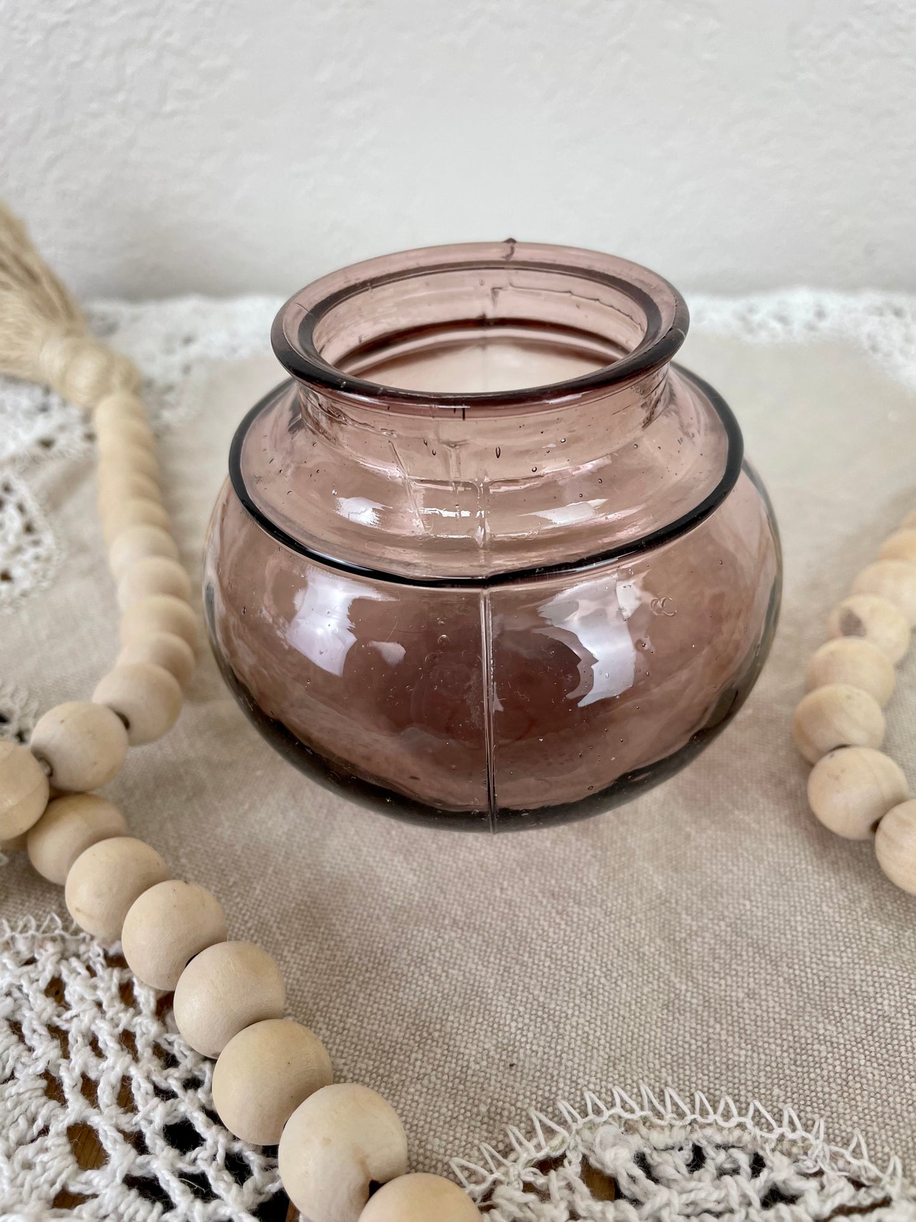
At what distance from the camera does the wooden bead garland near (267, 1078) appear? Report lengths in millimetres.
Roughly 203 millimeters.
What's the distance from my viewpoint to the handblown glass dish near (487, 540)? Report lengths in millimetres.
Roughly 212 millimeters.
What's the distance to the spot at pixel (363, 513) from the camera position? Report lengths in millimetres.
Roughly 216 millimeters.
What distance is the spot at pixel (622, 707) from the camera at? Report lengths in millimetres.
Roughly 214 millimeters.
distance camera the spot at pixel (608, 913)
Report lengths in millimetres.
Roughly 241 millimeters.
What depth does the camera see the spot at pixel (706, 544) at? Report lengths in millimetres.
Roughly 220 millimeters.
